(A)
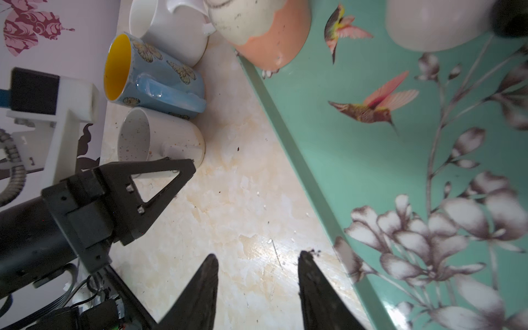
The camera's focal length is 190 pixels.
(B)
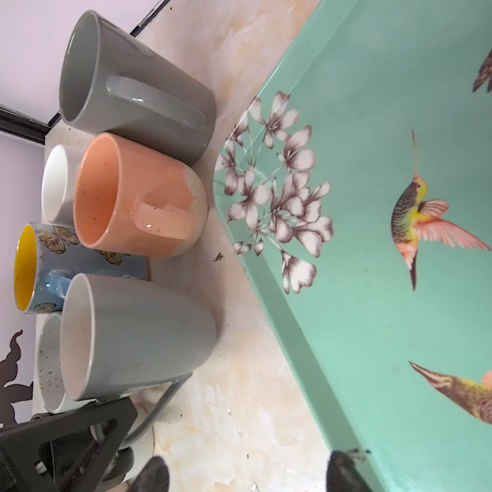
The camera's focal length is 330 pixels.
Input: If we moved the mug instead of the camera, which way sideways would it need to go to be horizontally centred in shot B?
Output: right
